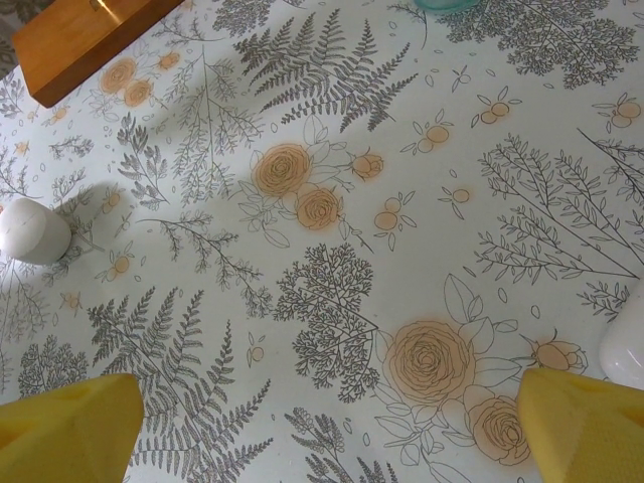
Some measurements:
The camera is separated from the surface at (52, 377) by 254 mm.
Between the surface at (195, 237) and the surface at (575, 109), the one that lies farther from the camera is the surface at (195, 237).
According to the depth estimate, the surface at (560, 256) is 186 mm from the camera.
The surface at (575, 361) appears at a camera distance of 169 mm.
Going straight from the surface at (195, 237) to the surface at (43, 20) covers 338 mm.
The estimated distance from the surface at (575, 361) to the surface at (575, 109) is 133 mm.
